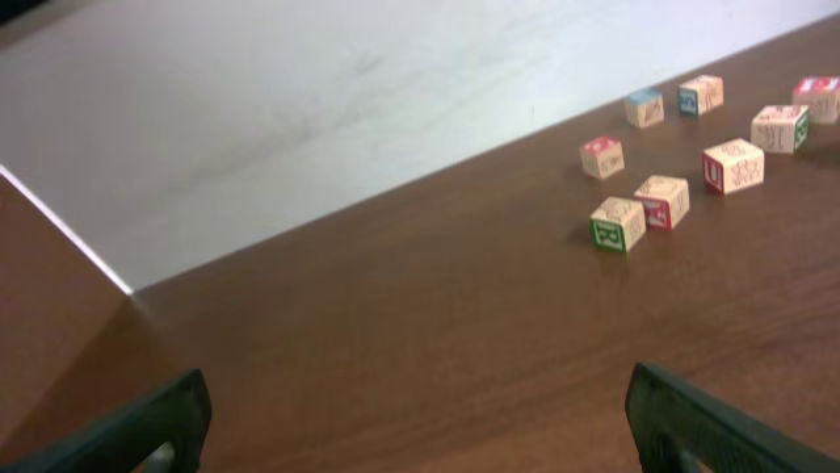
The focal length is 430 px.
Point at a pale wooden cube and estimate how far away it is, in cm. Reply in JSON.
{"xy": [780, 124], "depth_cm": 35.5}
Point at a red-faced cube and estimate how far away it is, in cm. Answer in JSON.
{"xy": [601, 158], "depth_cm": 43.0}
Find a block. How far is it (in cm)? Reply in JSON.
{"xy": [660, 195], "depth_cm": 33.7}
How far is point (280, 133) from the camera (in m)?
0.576
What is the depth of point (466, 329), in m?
0.345
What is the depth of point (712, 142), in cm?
41.9
